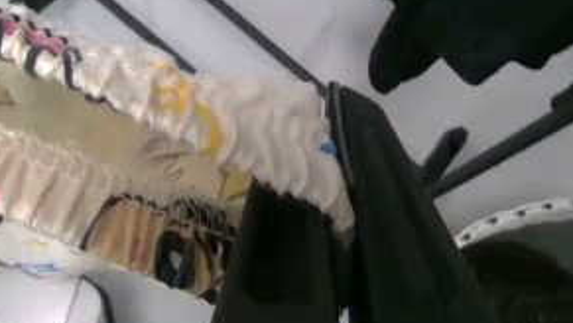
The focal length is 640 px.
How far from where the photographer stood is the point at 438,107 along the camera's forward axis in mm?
1229

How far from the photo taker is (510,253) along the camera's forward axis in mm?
995

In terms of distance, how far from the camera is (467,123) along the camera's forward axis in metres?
1.235

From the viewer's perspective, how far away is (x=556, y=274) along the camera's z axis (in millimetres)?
998

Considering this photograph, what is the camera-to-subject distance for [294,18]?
1.202 m

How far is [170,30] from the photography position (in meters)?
1.121

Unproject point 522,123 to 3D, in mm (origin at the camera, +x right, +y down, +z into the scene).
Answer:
(467, -77, 1267)

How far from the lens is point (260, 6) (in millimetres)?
1188

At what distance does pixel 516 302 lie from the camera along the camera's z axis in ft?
3.538

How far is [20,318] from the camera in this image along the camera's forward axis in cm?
68.4
